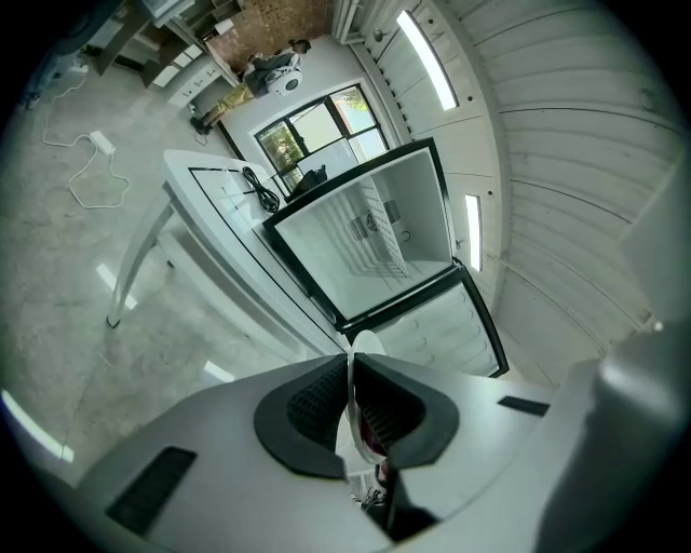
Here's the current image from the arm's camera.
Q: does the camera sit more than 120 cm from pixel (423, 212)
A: nope
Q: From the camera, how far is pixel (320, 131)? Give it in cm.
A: around 247.1 cm
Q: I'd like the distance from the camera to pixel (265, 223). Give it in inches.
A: around 13.9 in
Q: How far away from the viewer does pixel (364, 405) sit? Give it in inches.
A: around 3.7 in
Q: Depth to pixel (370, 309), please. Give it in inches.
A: around 22.0 in
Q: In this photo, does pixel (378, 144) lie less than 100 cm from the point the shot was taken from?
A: nope
